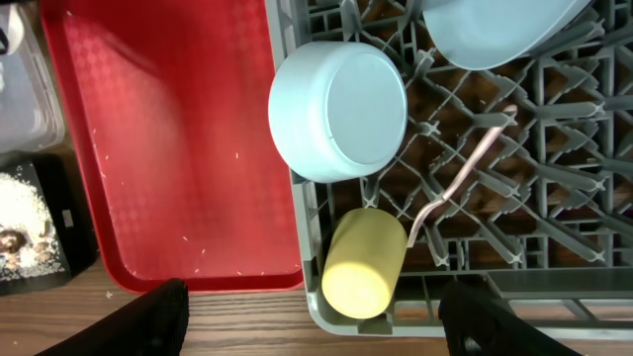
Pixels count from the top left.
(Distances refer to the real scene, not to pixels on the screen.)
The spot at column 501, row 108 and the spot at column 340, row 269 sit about 21.4 cm from each other.
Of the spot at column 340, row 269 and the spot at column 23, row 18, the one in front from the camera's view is the spot at column 340, row 269.
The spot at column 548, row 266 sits 31.1 cm from the camera.
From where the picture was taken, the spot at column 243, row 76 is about 35.8 cm away.
